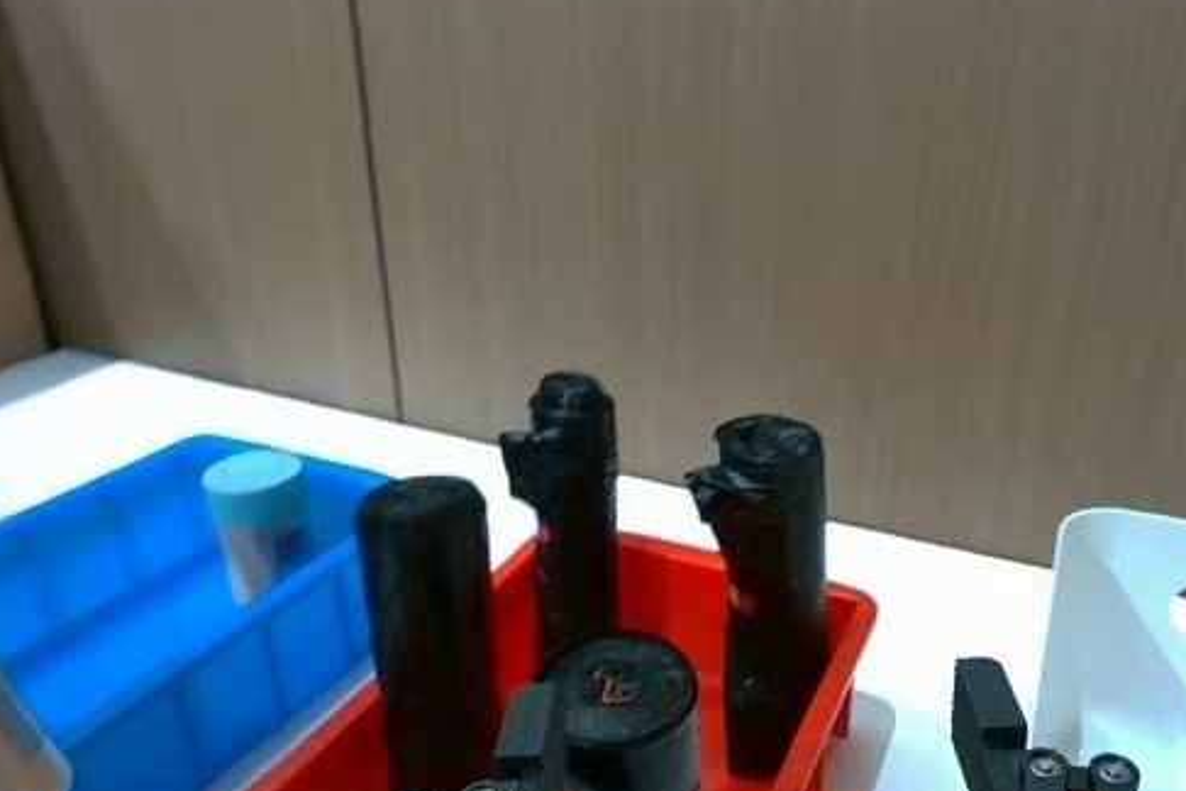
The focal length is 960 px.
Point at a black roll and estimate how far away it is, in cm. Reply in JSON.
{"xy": [423, 530], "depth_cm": 32.3}
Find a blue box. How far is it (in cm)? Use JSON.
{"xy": [96, 599], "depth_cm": 51.8}
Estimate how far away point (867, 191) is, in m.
0.567
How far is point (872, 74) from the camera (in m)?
0.542
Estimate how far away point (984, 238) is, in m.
0.552
